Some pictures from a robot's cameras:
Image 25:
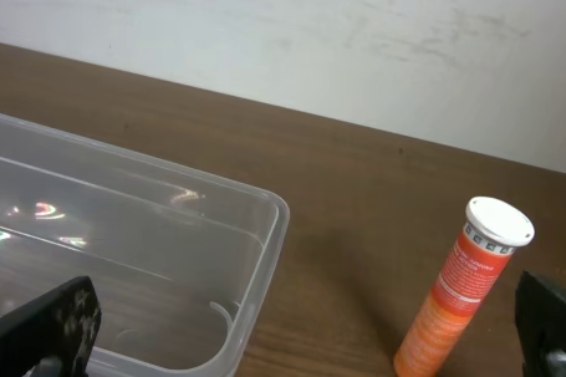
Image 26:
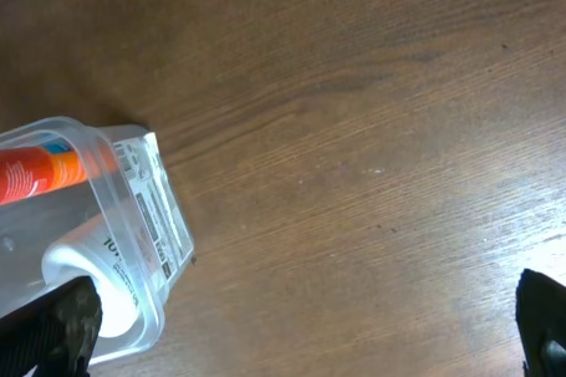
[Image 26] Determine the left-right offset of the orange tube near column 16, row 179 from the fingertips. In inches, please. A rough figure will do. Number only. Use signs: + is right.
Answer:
-6
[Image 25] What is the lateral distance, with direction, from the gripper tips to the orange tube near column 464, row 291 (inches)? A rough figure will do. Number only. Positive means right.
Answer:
4
